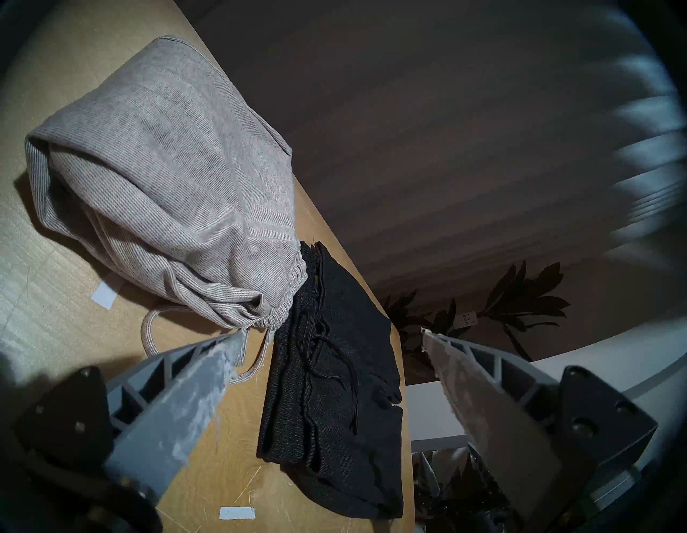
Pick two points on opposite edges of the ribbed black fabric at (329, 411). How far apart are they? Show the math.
Actual size ~ 38.8 cm
Endpoints: (328, 253), (330, 509)
Size in the image = sqrt((330 - 328)**2 + (509 - 253)**2) = 256 px
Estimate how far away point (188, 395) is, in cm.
7.0
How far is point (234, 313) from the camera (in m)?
0.200
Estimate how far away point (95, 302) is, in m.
0.148
